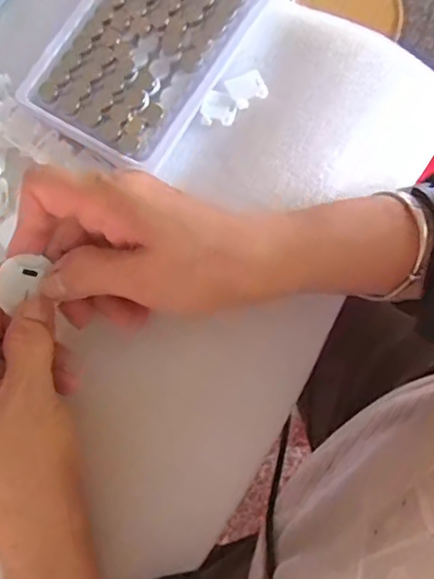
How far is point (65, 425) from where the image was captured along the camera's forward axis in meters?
0.245

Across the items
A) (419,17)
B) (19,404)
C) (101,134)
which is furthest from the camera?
(419,17)

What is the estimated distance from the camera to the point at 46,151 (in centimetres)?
33.3

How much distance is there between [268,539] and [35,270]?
25.0cm

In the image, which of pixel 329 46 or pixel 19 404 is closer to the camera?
pixel 19 404

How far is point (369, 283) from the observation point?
0.942ft

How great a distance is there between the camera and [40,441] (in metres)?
0.231

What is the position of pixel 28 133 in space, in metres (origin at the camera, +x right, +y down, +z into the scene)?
(-0.112, -0.090, 0.335)

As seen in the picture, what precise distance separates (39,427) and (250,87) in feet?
0.750

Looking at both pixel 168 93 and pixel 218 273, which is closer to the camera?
pixel 218 273

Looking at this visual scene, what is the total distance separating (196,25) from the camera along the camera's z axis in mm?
341

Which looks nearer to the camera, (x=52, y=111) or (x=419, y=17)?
(x=52, y=111)

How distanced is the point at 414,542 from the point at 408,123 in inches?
9.38

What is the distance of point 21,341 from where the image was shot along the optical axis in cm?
24.8

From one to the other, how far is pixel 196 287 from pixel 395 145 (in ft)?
0.560

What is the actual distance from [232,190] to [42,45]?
155 millimetres

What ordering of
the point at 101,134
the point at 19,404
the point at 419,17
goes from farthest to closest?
the point at 419,17 > the point at 101,134 > the point at 19,404

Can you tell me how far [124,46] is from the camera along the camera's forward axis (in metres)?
0.339

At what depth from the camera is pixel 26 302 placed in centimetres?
26.6

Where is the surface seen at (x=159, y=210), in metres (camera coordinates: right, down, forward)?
(-0.026, -0.033, 0.251)

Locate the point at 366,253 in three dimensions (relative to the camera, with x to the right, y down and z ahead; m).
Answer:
(0.069, -0.015, 0.275)

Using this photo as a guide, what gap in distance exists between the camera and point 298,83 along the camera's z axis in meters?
0.344

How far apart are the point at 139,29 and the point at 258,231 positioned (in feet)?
0.524
